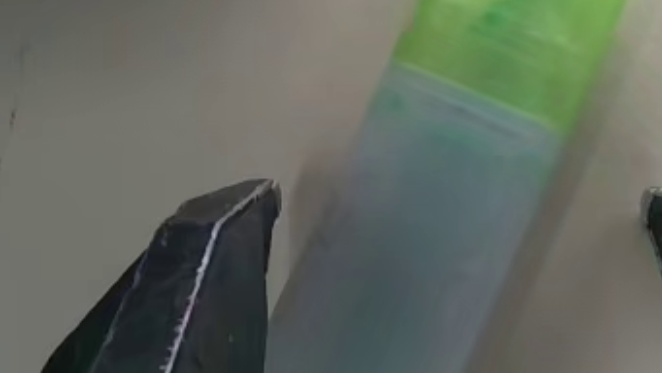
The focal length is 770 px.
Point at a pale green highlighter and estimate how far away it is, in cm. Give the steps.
Location: (395, 288)
Edges: (351, 159), (522, 236)
Span in the image = sqrt((522 - 351)**2 + (236 - 159)**2) = 188 px
Physical span ~ 2.5 cm
Distance = focal length * physical span / span in the image = 770 * 2.5 / 188 = 10.2 cm
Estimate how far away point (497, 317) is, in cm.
10.8
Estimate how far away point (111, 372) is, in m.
0.062
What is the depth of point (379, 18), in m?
0.117
